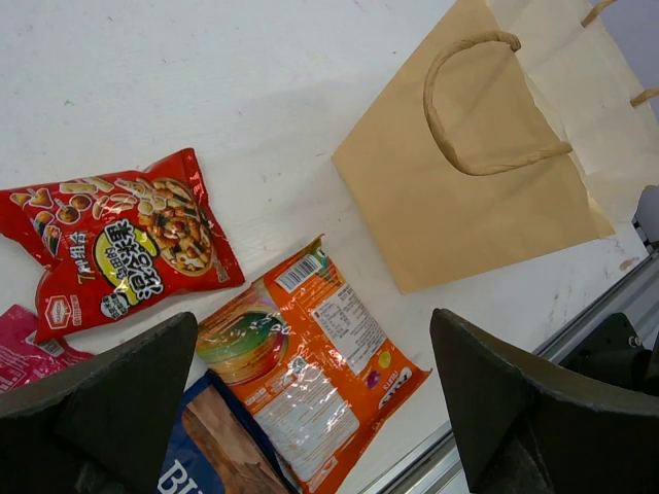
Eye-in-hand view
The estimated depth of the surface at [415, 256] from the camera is 332 millimetres.
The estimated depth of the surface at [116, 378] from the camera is 92 millimetres.
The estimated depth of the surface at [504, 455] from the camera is 88 millimetres.
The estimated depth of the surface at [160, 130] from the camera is 328 millimetres.
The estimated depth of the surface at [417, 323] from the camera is 374 millimetres.
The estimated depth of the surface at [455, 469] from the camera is 346 millimetres.
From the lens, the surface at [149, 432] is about 108 millimetres away.
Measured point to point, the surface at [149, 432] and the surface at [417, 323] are 295 millimetres apart.
